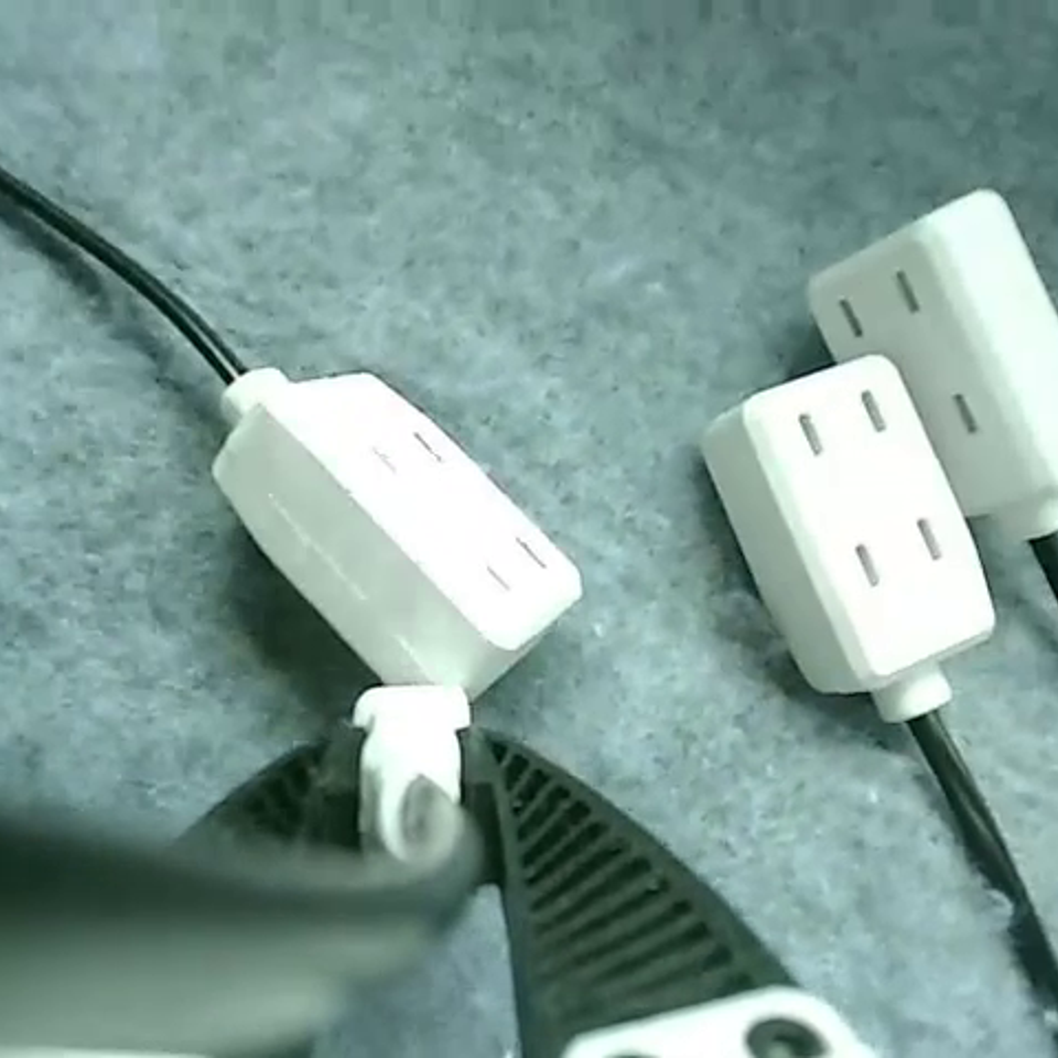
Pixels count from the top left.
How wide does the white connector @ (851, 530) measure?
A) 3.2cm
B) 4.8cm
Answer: A
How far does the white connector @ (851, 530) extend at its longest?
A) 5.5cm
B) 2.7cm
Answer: A
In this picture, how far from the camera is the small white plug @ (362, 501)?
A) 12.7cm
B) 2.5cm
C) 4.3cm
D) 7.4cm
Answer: A
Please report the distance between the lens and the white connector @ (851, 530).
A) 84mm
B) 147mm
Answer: B
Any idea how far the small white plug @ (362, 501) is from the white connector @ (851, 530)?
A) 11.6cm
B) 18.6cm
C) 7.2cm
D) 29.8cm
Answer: C
